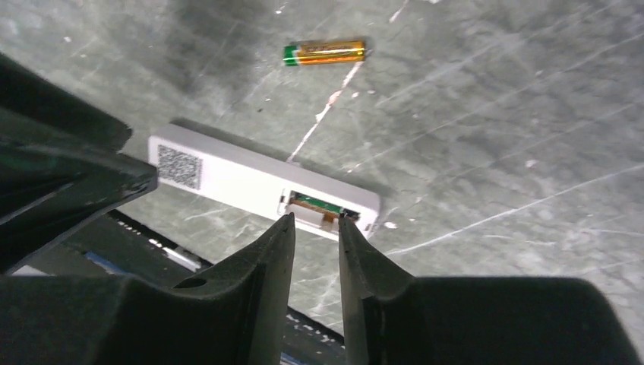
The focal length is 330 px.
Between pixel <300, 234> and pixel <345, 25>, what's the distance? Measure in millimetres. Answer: 150 mm
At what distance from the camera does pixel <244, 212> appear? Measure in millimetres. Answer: 248 mm
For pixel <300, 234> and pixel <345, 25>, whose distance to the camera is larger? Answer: Pixel <300, 234>
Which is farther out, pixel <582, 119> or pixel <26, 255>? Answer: Pixel <582, 119>
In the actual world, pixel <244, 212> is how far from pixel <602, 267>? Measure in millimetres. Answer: 257 mm
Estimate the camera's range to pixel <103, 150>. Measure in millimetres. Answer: 127 mm
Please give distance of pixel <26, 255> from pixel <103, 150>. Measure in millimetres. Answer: 46 mm
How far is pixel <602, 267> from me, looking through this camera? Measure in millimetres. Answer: 225 mm
